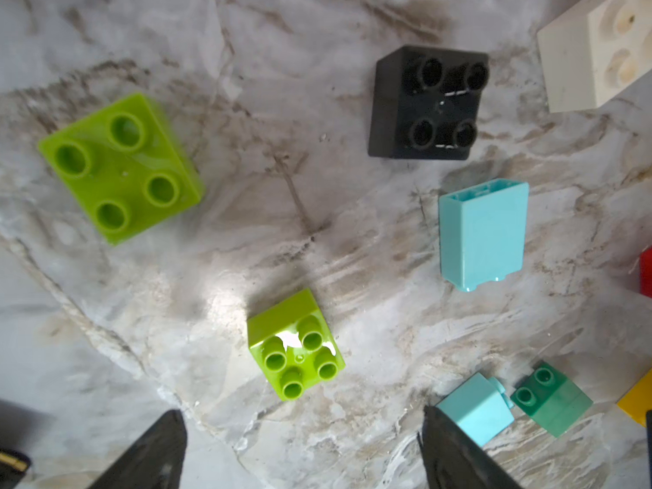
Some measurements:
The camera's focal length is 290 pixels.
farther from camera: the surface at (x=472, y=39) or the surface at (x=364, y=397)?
The surface at (x=364, y=397).
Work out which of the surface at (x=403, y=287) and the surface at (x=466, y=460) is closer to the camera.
The surface at (x=466, y=460).
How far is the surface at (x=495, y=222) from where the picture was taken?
Approximately 0.130 m.
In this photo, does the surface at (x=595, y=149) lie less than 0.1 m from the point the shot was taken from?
No.
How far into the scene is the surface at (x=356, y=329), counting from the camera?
Approximately 0.145 m.
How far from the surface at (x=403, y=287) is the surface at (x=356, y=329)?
Approximately 0.031 m.
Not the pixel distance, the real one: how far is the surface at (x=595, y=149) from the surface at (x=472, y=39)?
Approximately 0.087 m.
